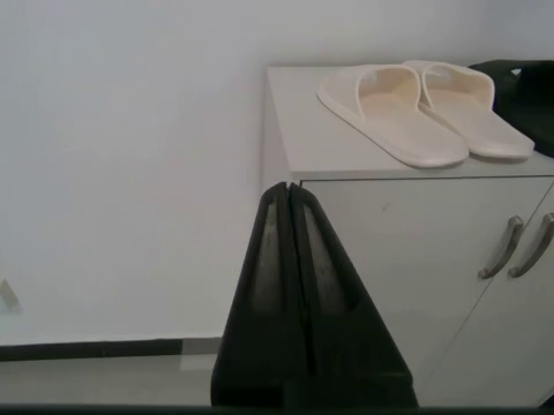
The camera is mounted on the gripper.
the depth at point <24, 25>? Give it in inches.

21.1

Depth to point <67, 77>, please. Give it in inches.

23.0

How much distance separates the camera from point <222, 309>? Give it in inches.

37.6

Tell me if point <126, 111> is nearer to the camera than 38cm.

No

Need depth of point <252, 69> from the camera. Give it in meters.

0.625

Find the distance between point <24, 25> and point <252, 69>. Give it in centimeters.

34.6

